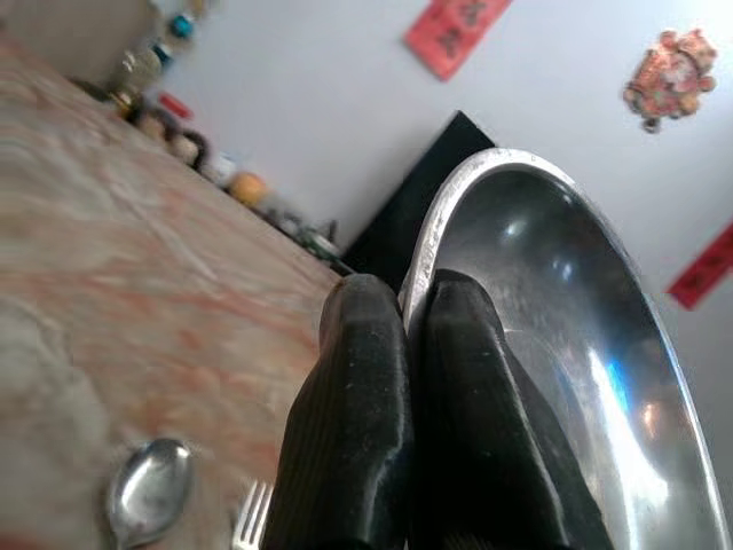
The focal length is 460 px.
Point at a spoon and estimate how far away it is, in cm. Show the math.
Position in the image: (151, 486)
Edges: (120, 470), (175, 518)
Apparent size = √((175 − 120)² + (518 − 470)²) = 73 px
Real size ≈ 4.1 cm
Distance = focal length × real size / apparent size = 460 × 4.1 / 73 = 25.8 cm
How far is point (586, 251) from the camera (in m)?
0.20
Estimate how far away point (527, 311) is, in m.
0.19
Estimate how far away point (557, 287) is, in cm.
19.6
